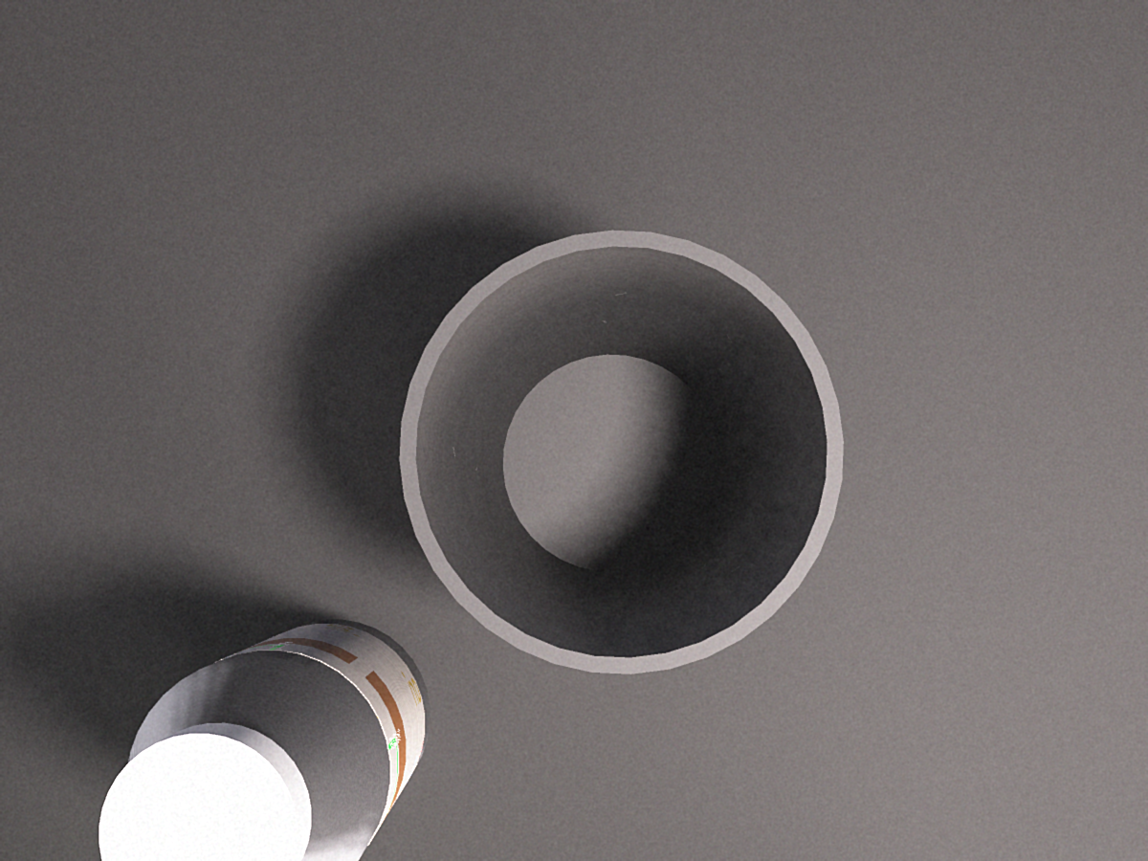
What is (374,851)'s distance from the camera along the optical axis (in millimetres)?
393

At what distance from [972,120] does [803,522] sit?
137 mm

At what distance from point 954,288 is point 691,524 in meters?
0.085

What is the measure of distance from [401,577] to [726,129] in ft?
0.433

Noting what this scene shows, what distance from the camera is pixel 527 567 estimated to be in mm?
360

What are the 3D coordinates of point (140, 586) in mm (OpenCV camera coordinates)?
(-103, 37, 395)

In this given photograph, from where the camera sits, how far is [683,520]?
0.392 m

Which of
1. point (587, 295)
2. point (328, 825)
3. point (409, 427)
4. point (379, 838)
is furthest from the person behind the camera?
point (379, 838)

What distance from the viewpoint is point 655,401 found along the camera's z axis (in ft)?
1.290

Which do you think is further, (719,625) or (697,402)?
(697,402)

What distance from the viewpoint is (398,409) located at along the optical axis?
15.64 inches

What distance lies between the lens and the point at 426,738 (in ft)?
1.273

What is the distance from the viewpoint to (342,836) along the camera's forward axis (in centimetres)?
28.3

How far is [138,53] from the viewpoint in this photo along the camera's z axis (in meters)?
0.401

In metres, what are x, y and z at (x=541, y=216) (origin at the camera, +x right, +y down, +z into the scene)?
(-0.008, -0.051, 0.399)

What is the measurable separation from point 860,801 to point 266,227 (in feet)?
0.643

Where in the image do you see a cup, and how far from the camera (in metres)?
[621, 452], 0.393 metres

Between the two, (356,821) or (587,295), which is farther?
(587,295)
